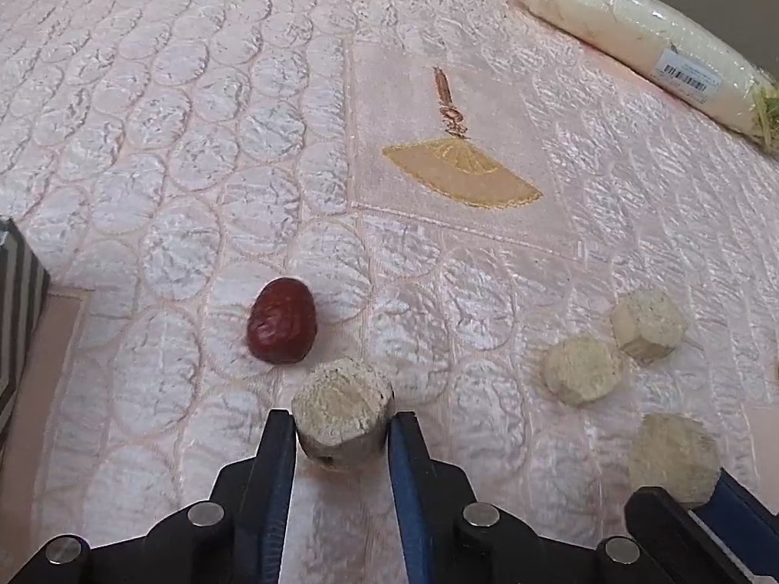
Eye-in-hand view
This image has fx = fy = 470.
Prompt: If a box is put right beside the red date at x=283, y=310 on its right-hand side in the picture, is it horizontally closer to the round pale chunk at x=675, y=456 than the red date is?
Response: yes

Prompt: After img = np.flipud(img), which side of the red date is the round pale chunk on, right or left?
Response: right

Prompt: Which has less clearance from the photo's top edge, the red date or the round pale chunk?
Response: the red date

